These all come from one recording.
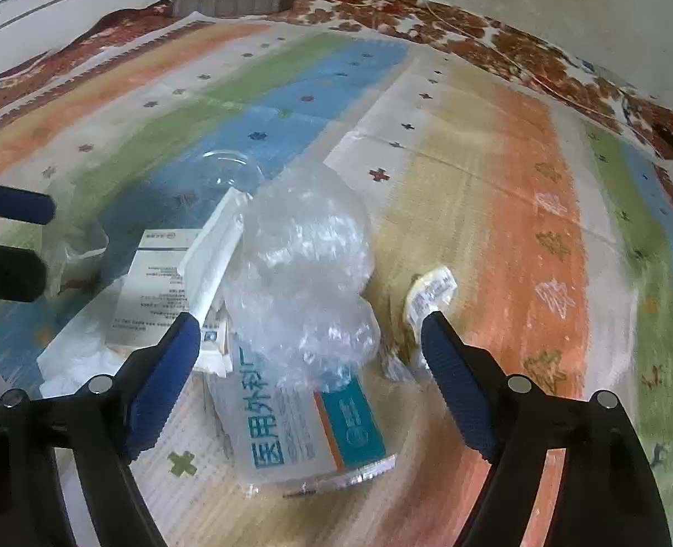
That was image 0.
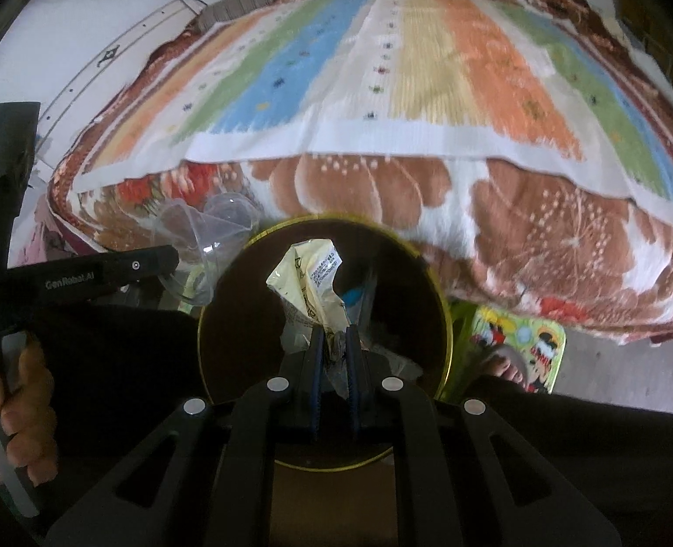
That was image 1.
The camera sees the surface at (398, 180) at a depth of 8.7 in.
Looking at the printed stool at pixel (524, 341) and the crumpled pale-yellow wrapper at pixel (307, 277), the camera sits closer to the crumpled pale-yellow wrapper.
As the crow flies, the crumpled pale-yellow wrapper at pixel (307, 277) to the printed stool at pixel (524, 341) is 18.4 in.
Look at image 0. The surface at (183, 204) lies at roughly 10.9 in from the camera.
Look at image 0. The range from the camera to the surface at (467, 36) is 26.4 in.
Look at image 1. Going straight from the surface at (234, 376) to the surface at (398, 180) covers 10.6 in.
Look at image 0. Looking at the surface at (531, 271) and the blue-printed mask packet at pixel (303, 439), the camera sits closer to the blue-printed mask packet at pixel (303, 439).
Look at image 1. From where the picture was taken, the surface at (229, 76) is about 14.3 in away.
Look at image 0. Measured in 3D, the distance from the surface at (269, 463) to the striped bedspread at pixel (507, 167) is 15.3 in.
